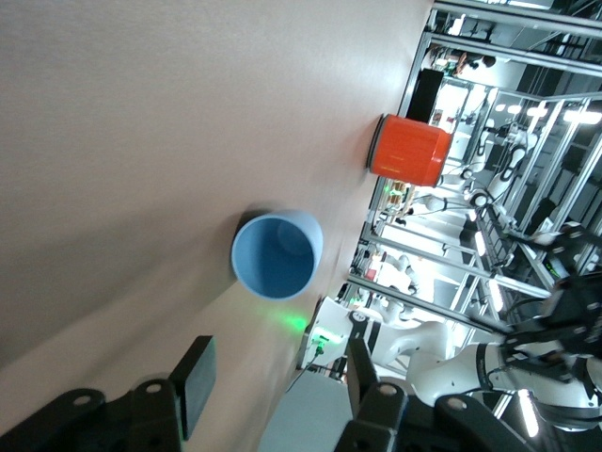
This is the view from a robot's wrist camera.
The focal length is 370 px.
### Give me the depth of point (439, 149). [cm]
100.2 centimetres.

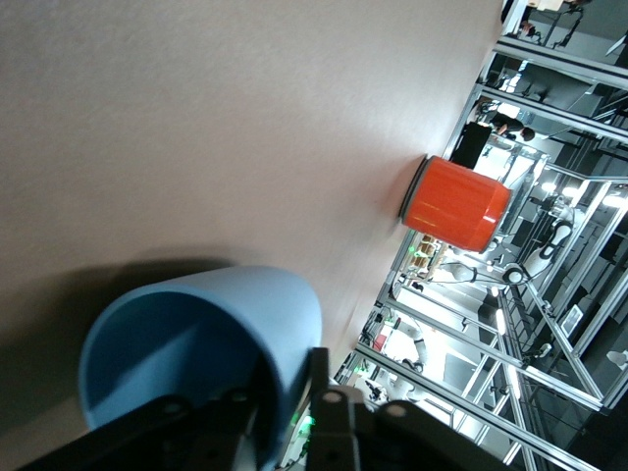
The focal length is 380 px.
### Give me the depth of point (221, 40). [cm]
12.9 centimetres.

